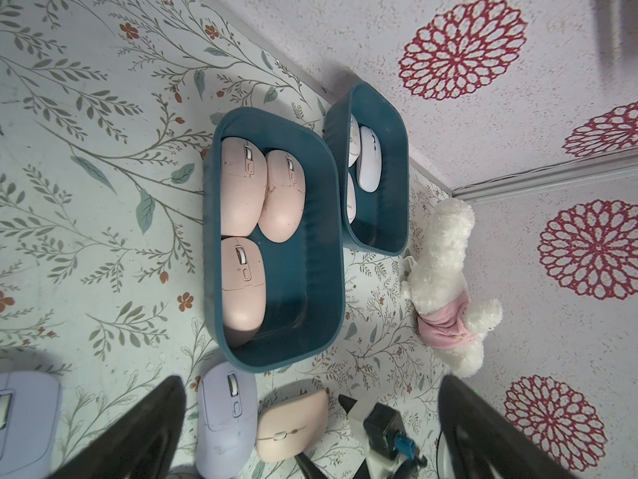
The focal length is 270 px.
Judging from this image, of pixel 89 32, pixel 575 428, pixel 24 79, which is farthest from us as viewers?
pixel 575 428

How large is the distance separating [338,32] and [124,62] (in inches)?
11.00

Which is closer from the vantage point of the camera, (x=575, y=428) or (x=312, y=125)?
(x=312, y=125)

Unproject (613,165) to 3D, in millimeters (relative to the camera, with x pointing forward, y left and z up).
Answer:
(594, -646, 151)

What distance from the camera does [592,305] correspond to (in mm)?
588

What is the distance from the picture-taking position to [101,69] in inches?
9.58

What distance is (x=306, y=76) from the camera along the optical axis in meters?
0.428

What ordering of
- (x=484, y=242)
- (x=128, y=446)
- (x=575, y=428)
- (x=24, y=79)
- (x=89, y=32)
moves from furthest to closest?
(x=484, y=242), (x=575, y=428), (x=89, y=32), (x=24, y=79), (x=128, y=446)

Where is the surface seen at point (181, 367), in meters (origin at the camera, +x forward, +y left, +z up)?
(0.263, 0.136, -0.118)

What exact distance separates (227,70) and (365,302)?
37.4cm

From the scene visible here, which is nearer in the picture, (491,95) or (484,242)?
(491,95)

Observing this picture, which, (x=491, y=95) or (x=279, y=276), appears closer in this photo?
(x=279, y=276)

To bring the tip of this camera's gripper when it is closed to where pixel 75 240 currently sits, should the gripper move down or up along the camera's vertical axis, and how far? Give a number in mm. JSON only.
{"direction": "up", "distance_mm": 49}

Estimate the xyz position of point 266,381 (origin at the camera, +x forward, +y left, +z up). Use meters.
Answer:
(0.321, 0.063, -0.159)

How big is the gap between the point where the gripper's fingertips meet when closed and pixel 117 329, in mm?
222

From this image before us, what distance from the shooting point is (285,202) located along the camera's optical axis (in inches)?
13.13

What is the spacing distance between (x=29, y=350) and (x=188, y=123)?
23.0cm

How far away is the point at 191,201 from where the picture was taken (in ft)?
0.941

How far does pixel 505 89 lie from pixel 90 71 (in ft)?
1.916

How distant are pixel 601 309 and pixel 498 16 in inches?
23.43

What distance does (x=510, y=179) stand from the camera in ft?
2.373

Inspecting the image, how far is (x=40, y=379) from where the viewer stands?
0.610ft

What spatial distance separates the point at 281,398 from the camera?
331mm

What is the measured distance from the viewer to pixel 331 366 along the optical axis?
1.286ft

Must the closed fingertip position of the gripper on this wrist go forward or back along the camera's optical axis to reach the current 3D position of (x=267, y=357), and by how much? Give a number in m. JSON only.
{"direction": "forward", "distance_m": 0.185}

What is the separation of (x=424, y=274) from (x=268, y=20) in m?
0.461

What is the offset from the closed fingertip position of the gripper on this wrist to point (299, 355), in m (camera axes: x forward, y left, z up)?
(0.190, 0.020, -0.066)
